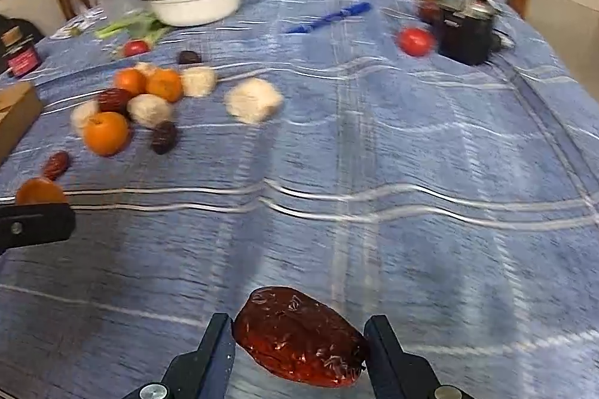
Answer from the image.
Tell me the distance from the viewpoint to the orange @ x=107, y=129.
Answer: Approx. 9.9 inches
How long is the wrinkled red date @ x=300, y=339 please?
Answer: Approx. 1.7 inches
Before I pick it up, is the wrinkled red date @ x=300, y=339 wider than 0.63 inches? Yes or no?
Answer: Yes
